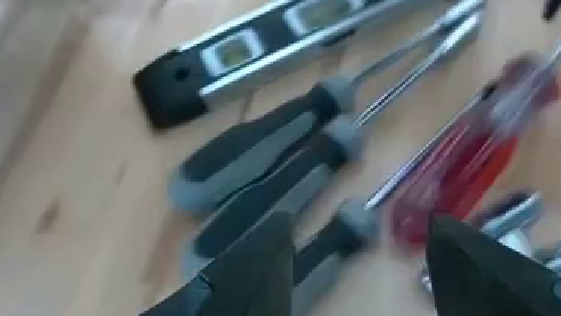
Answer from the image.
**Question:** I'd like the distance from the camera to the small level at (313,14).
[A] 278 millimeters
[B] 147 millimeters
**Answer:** A

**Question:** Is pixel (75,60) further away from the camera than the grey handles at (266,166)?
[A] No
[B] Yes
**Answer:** B

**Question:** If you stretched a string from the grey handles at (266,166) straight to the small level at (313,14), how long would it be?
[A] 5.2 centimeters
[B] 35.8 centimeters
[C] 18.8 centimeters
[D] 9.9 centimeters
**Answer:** D

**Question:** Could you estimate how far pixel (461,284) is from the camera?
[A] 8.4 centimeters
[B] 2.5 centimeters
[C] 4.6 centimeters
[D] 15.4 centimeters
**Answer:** A

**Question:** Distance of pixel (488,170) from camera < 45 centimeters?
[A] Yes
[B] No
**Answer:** A

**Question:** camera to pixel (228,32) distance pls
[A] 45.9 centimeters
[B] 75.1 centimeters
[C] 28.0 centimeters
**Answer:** C

